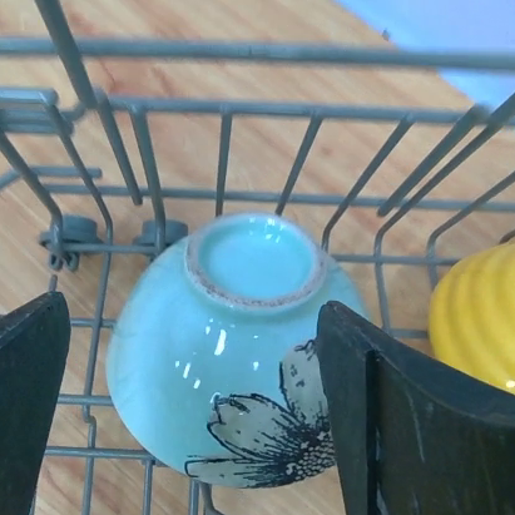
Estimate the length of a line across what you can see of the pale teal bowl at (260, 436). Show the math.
True span ≈ 9.1 cm
Edge pixels: (206, 481), (259, 213)
Apparent span = sqrt((259 - 206)^2 + (481 - 213)^2) = 273 px
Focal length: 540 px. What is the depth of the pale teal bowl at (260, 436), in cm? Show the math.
Depth = focal length * true span / apparent span = 540 * 9.1 / 273 = 18.0 cm
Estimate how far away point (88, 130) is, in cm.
34.3
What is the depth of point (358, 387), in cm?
10.5
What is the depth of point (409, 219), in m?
0.34
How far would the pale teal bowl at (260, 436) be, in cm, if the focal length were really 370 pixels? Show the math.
Depth = focal length * true span / apparent span = 370 * 9.1 / 273 = 12.3 cm
